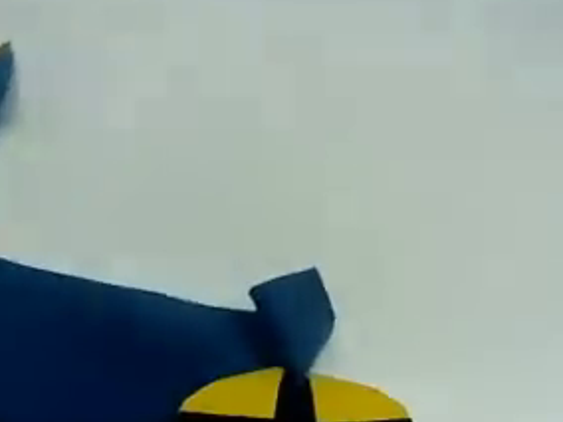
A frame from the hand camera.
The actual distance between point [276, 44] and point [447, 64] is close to 0.132 m.
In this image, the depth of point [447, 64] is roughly 0.291 m.
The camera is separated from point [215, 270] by 0.163 m.
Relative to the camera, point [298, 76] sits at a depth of 0.255 m.
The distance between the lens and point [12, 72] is 0.232 m.
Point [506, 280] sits 0.172 m from the camera.
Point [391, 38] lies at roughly 0.309 m from the camera.
